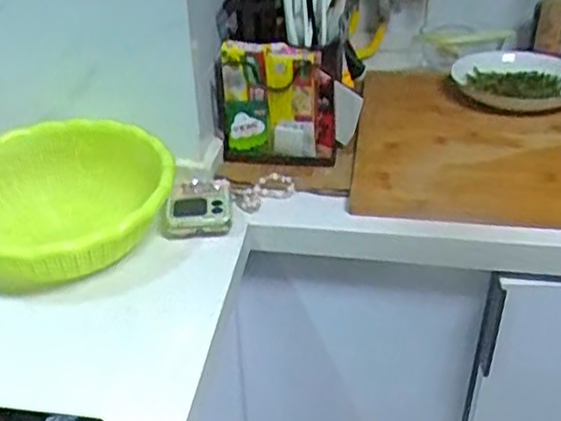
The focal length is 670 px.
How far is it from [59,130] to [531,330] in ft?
2.208

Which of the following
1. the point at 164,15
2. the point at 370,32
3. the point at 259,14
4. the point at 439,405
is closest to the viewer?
the point at 164,15

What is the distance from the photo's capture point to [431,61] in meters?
1.277

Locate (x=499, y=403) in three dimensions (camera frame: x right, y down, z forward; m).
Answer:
(0.336, 0.296, 1.048)

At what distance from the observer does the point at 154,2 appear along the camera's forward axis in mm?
776

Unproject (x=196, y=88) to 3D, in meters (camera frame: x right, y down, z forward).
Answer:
(-0.108, -0.157, 0.862)

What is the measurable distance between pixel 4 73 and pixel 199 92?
277mm

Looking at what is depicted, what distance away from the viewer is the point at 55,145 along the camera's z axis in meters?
0.853

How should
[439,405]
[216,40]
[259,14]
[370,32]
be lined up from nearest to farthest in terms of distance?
[216,40] < [259,14] < [439,405] < [370,32]

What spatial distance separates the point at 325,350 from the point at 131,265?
381 mm

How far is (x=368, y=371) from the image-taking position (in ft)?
3.389

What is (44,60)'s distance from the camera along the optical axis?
0.887 m

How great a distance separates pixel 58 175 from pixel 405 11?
0.658 metres

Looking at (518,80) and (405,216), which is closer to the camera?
(405,216)

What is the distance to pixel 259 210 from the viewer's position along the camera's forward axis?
84.2 cm

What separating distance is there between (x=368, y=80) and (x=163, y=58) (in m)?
0.468

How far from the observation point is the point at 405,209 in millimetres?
834

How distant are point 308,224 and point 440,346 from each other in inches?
11.80

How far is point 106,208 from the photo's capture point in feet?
2.727

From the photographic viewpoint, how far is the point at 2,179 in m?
0.860

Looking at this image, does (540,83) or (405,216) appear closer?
(405,216)

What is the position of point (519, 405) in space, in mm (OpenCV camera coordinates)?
(366, 299, 1050)

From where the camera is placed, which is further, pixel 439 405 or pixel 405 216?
pixel 439 405
